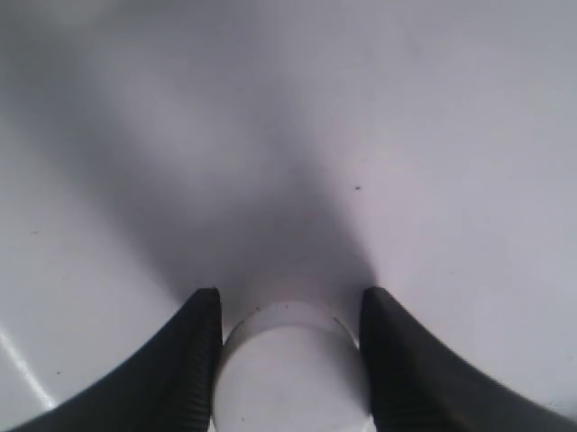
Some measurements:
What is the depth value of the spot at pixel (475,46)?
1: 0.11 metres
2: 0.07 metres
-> 1
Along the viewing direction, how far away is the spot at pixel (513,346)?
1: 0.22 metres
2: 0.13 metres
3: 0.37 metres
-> 2
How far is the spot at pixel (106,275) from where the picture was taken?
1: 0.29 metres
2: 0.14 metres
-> 2
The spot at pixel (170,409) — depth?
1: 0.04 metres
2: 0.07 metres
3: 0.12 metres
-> 2
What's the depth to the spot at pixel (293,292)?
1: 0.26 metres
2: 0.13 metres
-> 2
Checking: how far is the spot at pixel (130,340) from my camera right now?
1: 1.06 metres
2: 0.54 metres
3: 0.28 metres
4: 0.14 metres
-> 4
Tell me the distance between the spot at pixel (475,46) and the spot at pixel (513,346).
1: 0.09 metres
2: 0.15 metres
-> 1
